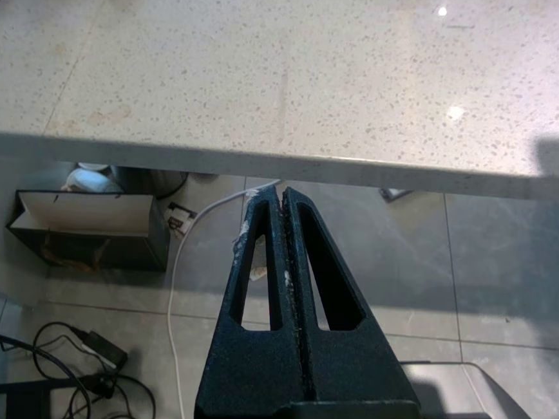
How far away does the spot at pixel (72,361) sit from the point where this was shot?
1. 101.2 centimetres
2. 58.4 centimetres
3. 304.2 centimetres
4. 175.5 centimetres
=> 1
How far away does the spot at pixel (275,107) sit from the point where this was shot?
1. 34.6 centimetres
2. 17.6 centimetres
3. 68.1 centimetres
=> 1
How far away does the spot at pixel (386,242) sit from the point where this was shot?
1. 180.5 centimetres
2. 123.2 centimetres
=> 2
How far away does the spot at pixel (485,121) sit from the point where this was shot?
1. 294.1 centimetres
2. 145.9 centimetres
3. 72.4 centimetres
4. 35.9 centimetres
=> 4
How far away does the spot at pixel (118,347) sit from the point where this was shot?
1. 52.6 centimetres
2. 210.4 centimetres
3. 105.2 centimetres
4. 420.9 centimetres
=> 3
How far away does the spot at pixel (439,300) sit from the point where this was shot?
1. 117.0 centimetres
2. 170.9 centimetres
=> 1
